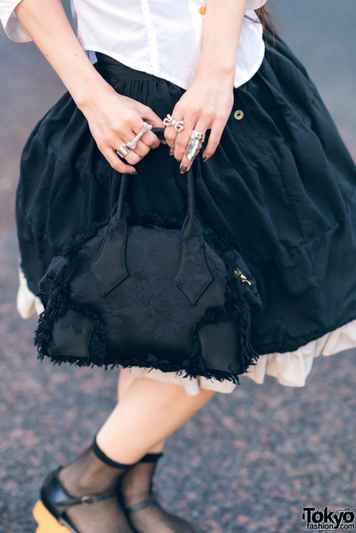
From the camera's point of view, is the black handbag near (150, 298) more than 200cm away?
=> No.
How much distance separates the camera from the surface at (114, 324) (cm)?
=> 113.4cm.
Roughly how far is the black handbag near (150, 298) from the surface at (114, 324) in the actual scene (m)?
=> 0.062m.
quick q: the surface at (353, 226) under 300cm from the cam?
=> Yes.
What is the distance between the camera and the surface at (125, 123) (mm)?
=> 1099mm.
